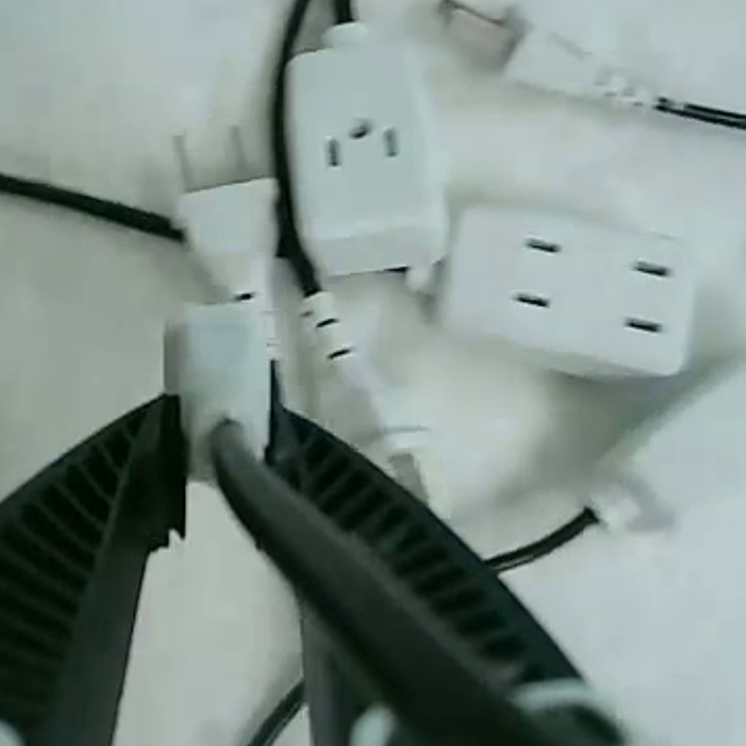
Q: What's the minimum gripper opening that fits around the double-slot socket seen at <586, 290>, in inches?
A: 1.2
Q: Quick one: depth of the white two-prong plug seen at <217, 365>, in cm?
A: 13.3
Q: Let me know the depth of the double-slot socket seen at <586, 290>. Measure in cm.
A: 19.4
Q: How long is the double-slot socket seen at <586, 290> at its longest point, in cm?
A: 5.0
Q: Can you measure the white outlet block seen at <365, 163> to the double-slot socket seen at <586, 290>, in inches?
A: 2.0
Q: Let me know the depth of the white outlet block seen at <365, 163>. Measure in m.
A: 0.197
